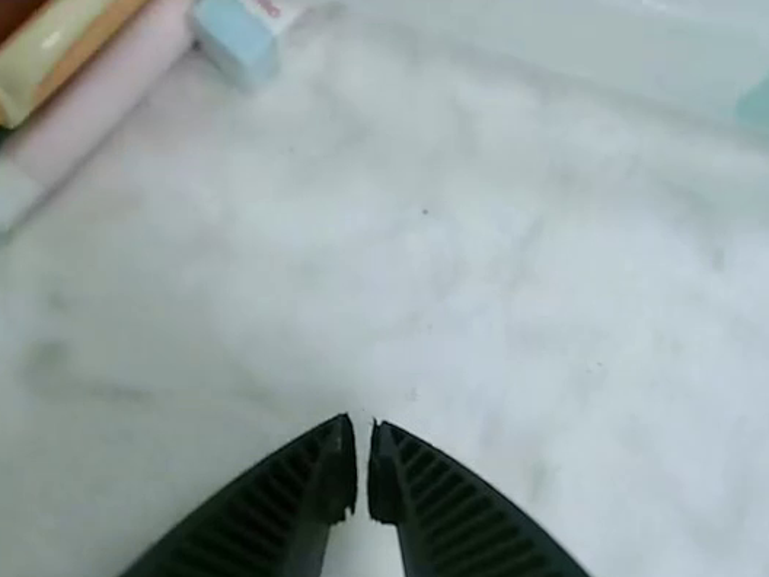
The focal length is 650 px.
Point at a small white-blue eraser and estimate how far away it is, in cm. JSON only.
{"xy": [238, 28], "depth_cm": 12.9}
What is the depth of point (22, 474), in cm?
13.3
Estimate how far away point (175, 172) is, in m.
0.142
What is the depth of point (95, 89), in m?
0.125
